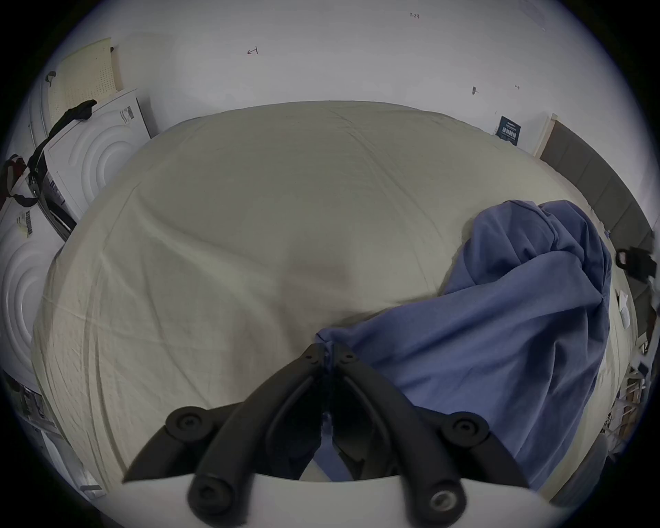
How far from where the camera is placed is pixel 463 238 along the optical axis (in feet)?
0.532

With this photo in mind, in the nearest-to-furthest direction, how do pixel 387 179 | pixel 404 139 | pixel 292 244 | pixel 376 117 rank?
pixel 292 244 → pixel 387 179 → pixel 404 139 → pixel 376 117

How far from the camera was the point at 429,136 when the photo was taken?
1.099 feet

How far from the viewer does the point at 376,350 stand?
4.51 inches

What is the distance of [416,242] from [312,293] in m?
0.099

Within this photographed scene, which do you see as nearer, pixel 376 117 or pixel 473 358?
pixel 473 358

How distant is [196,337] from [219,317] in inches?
0.92

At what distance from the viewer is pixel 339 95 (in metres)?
0.612

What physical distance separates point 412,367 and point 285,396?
8.5 cm

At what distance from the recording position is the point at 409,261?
0.479ft

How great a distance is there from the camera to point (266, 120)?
1.248ft

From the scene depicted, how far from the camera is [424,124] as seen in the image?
0.403 metres

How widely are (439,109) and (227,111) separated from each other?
95.7cm

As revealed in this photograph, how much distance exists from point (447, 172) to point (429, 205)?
11.1cm

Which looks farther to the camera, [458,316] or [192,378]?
[458,316]

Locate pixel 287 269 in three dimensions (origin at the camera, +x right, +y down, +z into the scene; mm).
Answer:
(-31, 3, 141)

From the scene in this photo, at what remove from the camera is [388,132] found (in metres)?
0.320

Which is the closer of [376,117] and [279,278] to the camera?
[279,278]

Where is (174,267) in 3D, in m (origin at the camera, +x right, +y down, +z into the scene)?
(-0.142, 0.003, 0.141)

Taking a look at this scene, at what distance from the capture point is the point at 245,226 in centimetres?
16.5

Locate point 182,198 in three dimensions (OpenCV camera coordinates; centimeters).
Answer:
(-19.2, -8.6, 19.7)

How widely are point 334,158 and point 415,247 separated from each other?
0.169 meters

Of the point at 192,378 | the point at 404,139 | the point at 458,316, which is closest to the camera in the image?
the point at 192,378
